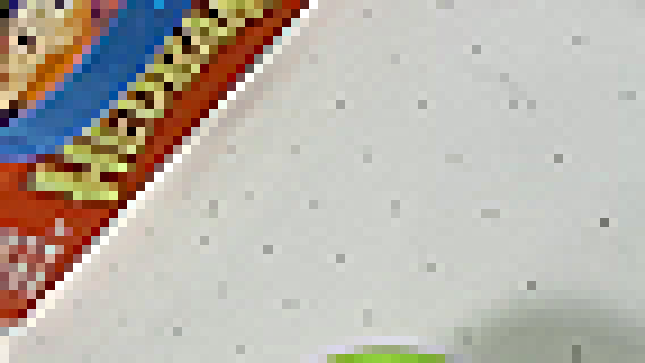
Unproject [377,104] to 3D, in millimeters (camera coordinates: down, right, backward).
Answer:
(-26, 19, -285)

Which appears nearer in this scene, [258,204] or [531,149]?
[531,149]

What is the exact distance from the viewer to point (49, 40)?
1.150 feet

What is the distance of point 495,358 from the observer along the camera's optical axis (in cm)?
22.1

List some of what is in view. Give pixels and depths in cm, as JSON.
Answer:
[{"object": "red game box", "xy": [204, 31], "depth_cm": 32.1}]

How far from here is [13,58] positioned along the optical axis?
36.9 centimetres

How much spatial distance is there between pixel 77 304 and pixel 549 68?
235 mm

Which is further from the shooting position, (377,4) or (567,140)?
(377,4)

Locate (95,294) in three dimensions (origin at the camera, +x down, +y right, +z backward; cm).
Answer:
(4.9, -9.3, -36.9)

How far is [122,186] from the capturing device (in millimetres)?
362

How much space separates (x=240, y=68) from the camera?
33.8 centimetres

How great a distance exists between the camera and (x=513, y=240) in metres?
0.228

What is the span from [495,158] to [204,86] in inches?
5.49

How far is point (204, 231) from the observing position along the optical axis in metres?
0.329

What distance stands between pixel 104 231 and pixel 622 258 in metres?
0.241

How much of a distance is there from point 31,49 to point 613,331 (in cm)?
26.3

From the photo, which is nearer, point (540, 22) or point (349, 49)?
point (540, 22)

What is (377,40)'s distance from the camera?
0.295 m
